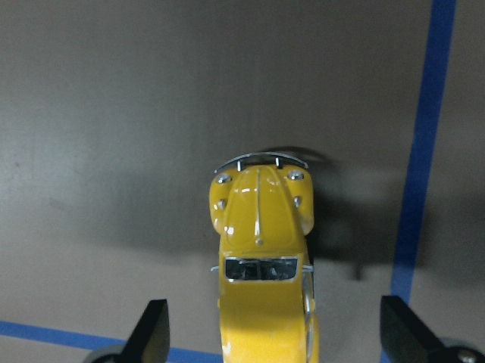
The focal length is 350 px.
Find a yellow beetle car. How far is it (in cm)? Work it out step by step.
Location: (261, 190)
Opposite edges: (219, 260), (308, 256)
Apparent span = sqrt((308 - 219)^2 + (260 - 256)^2) = 89 px
True span: about 3.8 cm
Distance from the camera = focal length * true span / apparent span = 350 * 3.8 / 89 = 14.9 cm
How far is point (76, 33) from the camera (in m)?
0.181
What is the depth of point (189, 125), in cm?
18.0
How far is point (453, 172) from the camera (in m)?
0.166
